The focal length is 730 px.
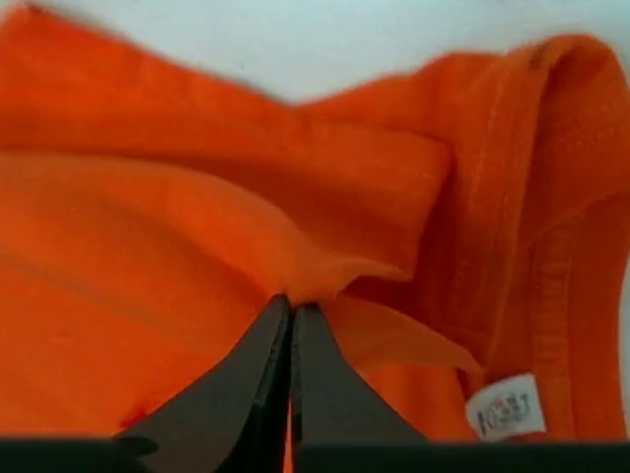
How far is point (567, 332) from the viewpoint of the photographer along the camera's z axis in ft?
0.717

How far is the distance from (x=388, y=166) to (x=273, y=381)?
11.4 centimetres

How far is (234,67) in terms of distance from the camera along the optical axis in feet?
0.740

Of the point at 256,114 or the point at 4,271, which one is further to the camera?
the point at 4,271

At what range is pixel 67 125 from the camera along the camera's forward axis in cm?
23.6

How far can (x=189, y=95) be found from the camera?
0.743ft

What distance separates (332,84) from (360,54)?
0.013 metres

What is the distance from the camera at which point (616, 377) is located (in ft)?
0.728

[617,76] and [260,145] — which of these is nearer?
[617,76]

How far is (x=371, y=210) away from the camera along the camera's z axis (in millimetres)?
205

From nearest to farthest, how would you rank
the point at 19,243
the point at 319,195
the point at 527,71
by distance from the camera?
the point at 527,71 → the point at 319,195 → the point at 19,243

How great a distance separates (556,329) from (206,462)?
170mm

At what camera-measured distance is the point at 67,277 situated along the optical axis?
0.782 feet

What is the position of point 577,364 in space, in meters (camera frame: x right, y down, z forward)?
(0.080, 0.039, 0.221)

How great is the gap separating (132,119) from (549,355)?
149 mm

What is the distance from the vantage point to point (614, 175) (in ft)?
0.649

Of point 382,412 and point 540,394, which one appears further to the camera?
point 540,394

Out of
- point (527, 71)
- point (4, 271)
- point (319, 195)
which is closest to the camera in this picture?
point (527, 71)

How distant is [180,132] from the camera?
227 mm

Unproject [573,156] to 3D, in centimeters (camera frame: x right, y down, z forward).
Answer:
(7.1, -2.2, 19.8)

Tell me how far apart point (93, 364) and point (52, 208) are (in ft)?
0.231

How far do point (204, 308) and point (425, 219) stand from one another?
0.072 meters

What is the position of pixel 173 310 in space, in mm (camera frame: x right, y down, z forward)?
(-44, 23, 227)
